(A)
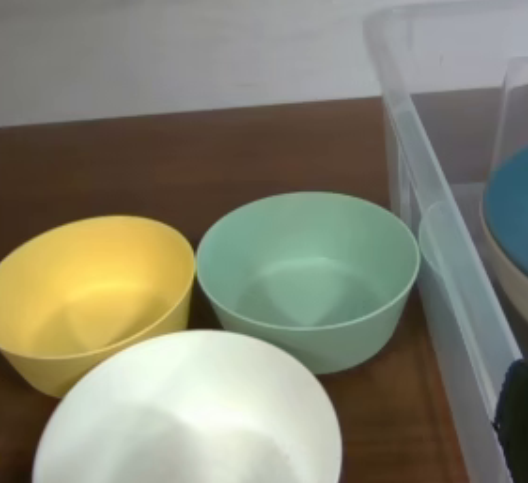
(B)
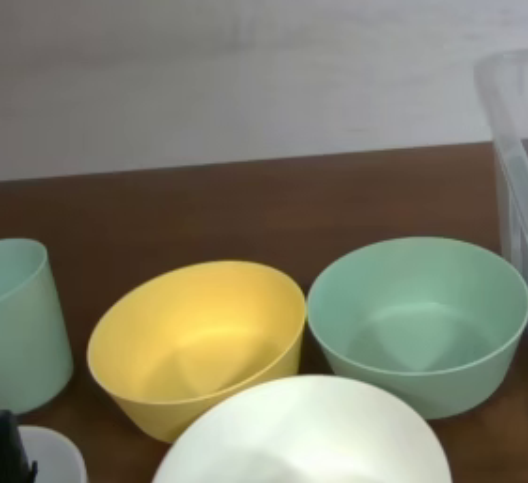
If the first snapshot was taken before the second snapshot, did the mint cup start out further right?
no
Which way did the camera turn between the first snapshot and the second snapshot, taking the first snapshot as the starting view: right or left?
left
